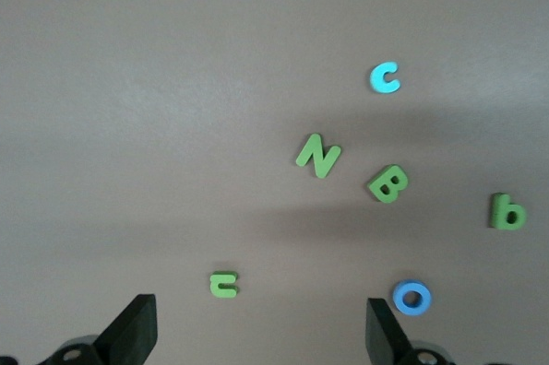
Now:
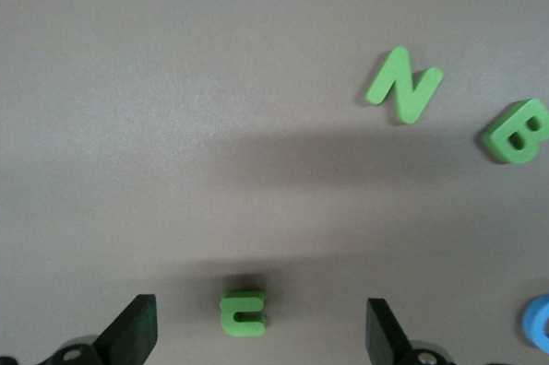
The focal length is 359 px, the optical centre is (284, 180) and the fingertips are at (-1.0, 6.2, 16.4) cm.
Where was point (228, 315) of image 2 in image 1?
[214, 284]
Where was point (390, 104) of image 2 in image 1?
[310, 166]
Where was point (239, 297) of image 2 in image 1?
[221, 274]
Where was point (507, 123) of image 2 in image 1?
[379, 179]
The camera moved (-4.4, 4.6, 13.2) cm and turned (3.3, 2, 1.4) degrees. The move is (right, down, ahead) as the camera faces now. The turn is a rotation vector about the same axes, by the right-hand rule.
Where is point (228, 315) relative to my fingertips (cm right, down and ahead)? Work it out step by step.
Match in image 1: (214, 284)
Lens distortion: small
Corrected for the turn = (214, 284) rotated by (-3.3, -2, -1.4) degrees = (202, 310)
Disparity in x = 202 - 228 = -26 px
Pixels from centre = 202 - 284 = -82 px
Depth = (focal length × move right - pixels from centre × move ahead) / disparity = (359 × (-4.4) - (-82) × 13.2) / (-26) = (-1579.6 - (-1082.4)) / (-26) = -497.2 / (-26) = 19.1 cm
Right of the camera = (x - centre x) × depth / focal length = (228 - 284) × 19.1 / 359 = -3.0 cm
Down from the camera = (y - centre y) × depth / focal length = (315 - 180) × 19.1 / 359 = 7.2 cm
Offset = (right, down, depth) - fingertips = (-3.0, 7.2, 19.1) - (-1.0, 6.2, 16.4) = (-2.0, 1.0, 2.7) cm
Between the fingers? no
